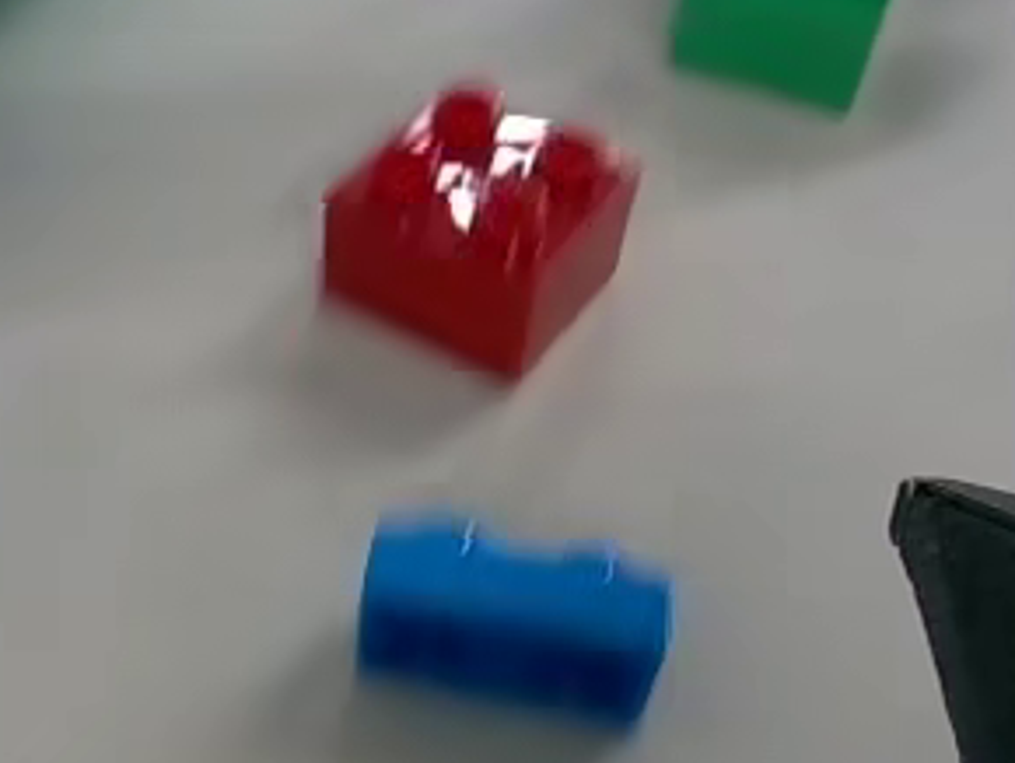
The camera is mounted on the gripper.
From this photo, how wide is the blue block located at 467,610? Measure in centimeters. 1.6 cm or so.
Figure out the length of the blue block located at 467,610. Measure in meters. Estimated 0.031 m.
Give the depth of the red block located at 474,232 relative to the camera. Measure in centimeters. It's 17.8 cm away.
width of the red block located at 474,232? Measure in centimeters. The red block located at 474,232: about 3.6 cm.
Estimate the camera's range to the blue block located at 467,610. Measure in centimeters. It's about 14.3 cm away.
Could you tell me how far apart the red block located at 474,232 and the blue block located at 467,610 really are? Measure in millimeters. 57 mm
